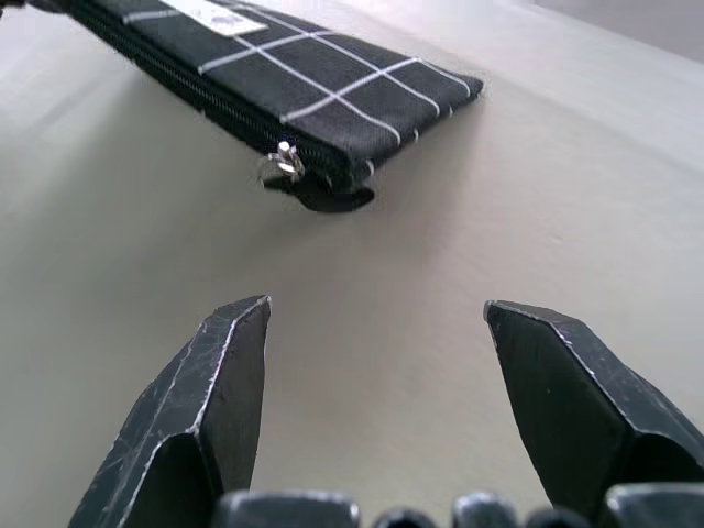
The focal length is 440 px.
Which is at less depth: the spot at pixel (x=26, y=234) or the spot at pixel (x=131, y=430)?

The spot at pixel (x=131, y=430).

What depth would a depth sensor at the camera report for the spot at pixel (x=396, y=134)?

Around 15.3 cm.

Which one is more distant from the lens: the spot at pixel (x=571, y=347) or the spot at pixel (x=124, y=94)?

The spot at pixel (x=124, y=94).

What distance separates the spot at pixel (x=396, y=47) from the camera?

Around 24.4 cm.

How distant is the spot at pixel (x=124, y=94) from the spot at pixel (x=131, y=430)?

Around 27.2 cm.

Find the distance between the spot at pixel (x=567, y=143) and the camera.

Around 19.7 cm.

